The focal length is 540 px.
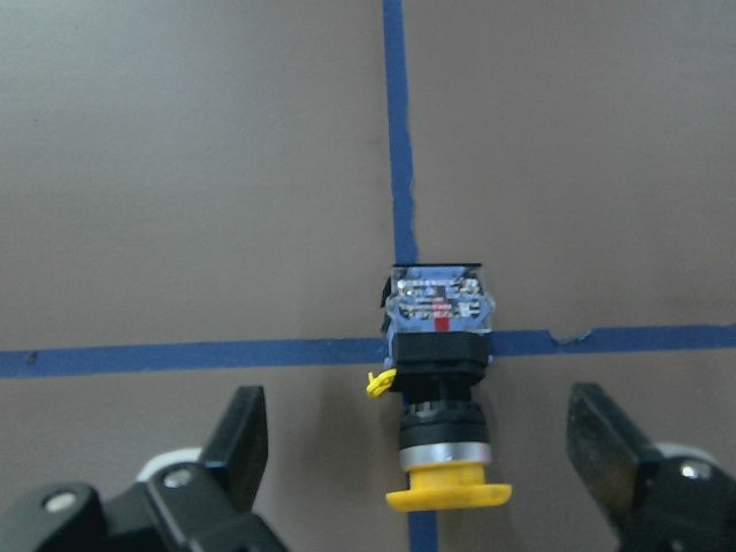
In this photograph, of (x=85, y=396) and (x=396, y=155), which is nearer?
(x=85, y=396)

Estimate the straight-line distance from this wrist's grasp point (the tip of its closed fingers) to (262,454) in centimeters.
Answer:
4.6

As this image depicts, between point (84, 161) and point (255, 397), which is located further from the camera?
point (84, 161)

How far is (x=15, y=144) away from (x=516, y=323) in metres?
0.220

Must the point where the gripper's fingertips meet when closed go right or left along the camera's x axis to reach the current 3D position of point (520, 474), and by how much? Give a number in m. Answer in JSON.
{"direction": "right", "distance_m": 0.039}

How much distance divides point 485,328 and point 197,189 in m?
0.130

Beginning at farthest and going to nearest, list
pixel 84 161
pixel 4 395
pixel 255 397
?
pixel 84 161
pixel 4 395
pixel 255 397

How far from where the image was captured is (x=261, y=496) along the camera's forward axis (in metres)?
0.182

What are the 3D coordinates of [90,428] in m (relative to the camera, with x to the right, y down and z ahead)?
(-0.100, 0.054, 0.187)

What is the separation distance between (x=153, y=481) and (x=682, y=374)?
0.190 meters

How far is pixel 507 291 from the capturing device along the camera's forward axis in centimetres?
21.3

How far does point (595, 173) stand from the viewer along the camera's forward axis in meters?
0.235

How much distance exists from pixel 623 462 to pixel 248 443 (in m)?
0.084

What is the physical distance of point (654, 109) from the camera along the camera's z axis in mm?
249

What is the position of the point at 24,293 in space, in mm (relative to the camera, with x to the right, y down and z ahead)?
(-133, 7, 202)

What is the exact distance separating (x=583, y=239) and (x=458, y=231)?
5.2 centimetres

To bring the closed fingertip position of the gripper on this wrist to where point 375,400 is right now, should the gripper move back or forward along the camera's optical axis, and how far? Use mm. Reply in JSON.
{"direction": "forward", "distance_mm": 36}

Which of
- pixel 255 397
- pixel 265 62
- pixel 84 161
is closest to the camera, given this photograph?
pixel 255 397

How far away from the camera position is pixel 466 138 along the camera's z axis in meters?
0.238

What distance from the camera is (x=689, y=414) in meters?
0.200

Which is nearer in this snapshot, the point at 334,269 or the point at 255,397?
the point at 255,397

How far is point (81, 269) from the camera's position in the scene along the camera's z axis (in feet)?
0.679

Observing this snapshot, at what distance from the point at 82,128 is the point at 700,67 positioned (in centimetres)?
28.7

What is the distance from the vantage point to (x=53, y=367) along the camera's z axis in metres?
0.193

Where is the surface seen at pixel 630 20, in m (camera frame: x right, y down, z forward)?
(0.127, -0.127, 0.268)

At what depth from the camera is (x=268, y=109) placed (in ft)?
0.779

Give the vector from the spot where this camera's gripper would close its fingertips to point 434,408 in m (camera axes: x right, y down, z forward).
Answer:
(0.006, 0.003, 0.007)
